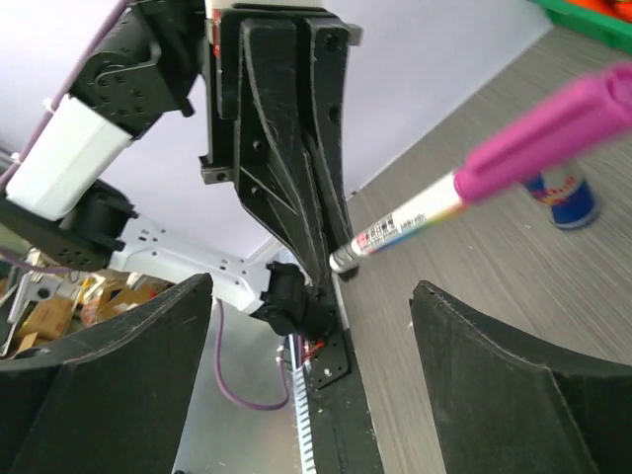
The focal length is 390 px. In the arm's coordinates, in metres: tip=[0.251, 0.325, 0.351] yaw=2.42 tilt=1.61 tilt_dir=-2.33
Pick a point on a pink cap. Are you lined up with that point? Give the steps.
Pink cap: at (589, 111)
Where the gripper would land if lowered straight down: (574, 456)
Offset right in the picture ≈ 0.096 m
Offset up in the picture ≈ -0.026 m (as if seen from straight overhead; perspective puts the point's pixel above the landing spot)
Picture right, in the arm's axes = (cos(yaw), sin(yaw)) = (cos(2.42), sin(2.42)) = (-0.751, 0.661)
Picture up, in the arm's axes = (-sin(yaw), cos(yaw)) = (-0.661, -0.751)
Move = offset right · picture right + offset up · picture up = 0.096 · (-0.751, 0.661) + (-0.026) · (-0.661, -0.751) = (-0.055, 0.083) m
New position = tip + move = (0.251, 0.325) + (-0.055, 0.083) = (0.196, 0.408) m
Length of the move = √((-0.055)² + 0.083²) = 0.100 m
Lined up (within 0.02 m)? 0.100 ≥ 0.02, so no
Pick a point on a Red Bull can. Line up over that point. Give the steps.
Red Bull can: at (560, 188)
Where the gripper would land if lowered straight down: (574, 456)
Offset right in the picture ≈ 0.097 m (as if seen from straight overhead; perspective puts the point's pixel left of the landing spot)
Offset up in the picture ≈ 0.201 m
Picture right, in the arm's axes = (cos(yaw), sin(yaw)) = (cos(2.42), sin(2.42)) = (-0.751, 0.661)
Picture up, in the arm's axes = (-sin(yaw), cos(yaw)) = (-0.661, -0.751)
Move = offset right · picture right + offset up · picture up = 0.097 · (-0.751, 0.661) + 0.201 · (-0.661, -0.751) = (-0.206, -0.087) m
New position = tip + move = (0.251, 0.325) + (-0.206, -0.087) = (0.045, 0.238) m
Length of the move = √((-0.206)² + (-0.087)²) = 0.224 m
Lined up already (within 0.02 m)? 0.224 ≥ 0.02, so no
